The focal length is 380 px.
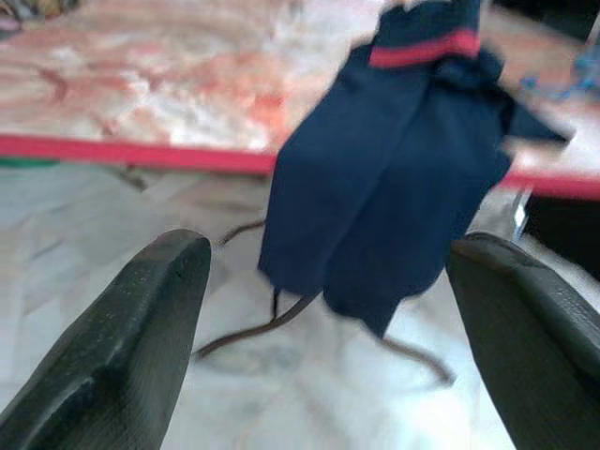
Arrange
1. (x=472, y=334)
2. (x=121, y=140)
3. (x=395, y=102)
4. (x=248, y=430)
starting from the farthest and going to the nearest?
(x=248, y=430) > (x=395, y=102) > (x=121, y=140) > (x=472, y=334)

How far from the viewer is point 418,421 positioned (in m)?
0.860

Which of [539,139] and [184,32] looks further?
[184,32]

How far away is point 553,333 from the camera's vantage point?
0.064m

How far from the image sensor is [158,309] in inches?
2.62

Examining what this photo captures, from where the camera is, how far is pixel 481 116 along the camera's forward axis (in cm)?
34.5

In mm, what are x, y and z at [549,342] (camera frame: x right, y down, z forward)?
(42, 20, 64)

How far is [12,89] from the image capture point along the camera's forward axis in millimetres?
346

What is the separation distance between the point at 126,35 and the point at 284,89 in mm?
269

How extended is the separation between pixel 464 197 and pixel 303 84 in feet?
0.691

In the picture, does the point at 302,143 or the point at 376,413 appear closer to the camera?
the point at 302,143

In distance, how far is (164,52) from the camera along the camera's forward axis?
1.501ft

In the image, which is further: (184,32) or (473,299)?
(184,32)

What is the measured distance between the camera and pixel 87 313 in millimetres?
64

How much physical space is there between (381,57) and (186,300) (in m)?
0.399

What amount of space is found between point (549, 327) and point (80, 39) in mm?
574

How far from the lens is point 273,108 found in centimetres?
35.5

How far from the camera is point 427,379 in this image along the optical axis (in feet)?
3.077

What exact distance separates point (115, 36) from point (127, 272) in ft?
1.772

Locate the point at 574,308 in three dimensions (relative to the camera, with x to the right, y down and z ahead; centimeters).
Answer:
(4.5, 1.4, 6.3)

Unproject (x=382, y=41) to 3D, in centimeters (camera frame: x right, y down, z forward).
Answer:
(8.7, -20.2, 42.1)

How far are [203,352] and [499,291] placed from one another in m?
0.936

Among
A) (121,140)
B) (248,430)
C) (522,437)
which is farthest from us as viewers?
(248,430)
